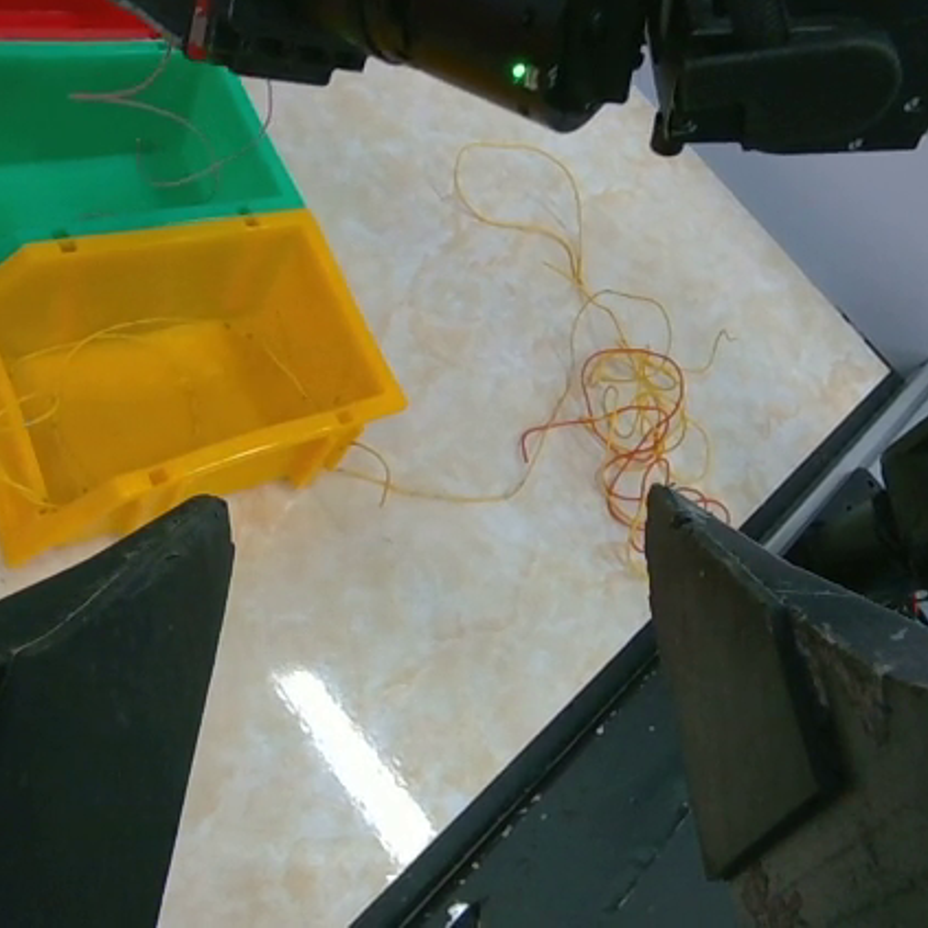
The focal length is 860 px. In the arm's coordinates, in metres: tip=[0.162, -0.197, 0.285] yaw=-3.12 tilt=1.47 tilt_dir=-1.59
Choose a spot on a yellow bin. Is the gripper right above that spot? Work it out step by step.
Yellow bin: pixel (132, 374)
Where the gripper would land: (175, 782)
Offset right in the picture: about -0.056 m
Offset up in the picture: about 0.189 m
Picture right, in the arm's axes = (cos(yaw), sin(yaw)) = (cos(-3.12), sin(-3.12)) = (-1.000, -0.022)
Picture up, in the arm's axes = (-sin(yaw), cos(yaw)) = (0.022, -1.000)
Move = offset right * picture right + offset up * picture up = -0.056 * (-1.000, -0.022) + 0.189 * (0.022, -1.000) = (0.060, -0.188) m
New position = tip + move = (0.162, -0.197) + (0.060, -0.188) = (0.222, -0.385) m
Length of the move = sqrt(0.060^2 + (-0.188)^2) = 0.197 m
Lined up (within 0.02 m)? 0.197 >= 0.02, so no
